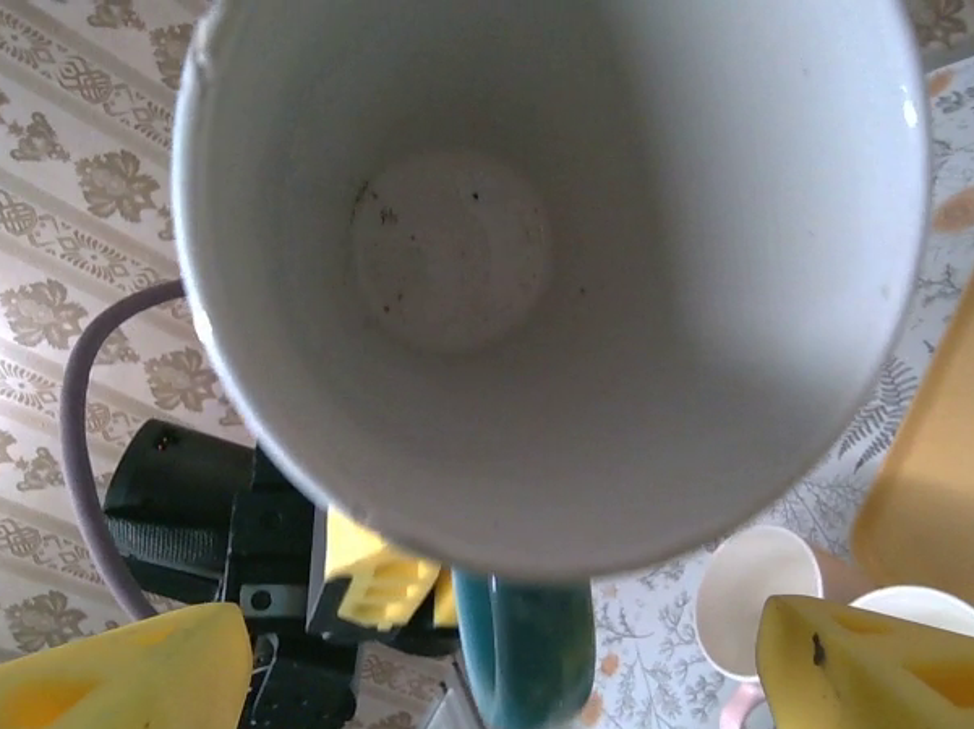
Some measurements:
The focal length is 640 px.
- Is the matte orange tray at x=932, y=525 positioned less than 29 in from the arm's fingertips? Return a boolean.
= True
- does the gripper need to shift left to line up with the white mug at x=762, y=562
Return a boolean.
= False
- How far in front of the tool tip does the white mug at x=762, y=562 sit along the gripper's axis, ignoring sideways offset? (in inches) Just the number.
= 8.2
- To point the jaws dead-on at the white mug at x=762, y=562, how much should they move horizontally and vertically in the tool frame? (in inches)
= right by 5.9 / down by 6.6
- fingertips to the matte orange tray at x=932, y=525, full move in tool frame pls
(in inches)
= right by 10.0 / down by 6.1 / forward by 8.8
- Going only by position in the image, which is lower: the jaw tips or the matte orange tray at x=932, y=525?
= The jaw tips
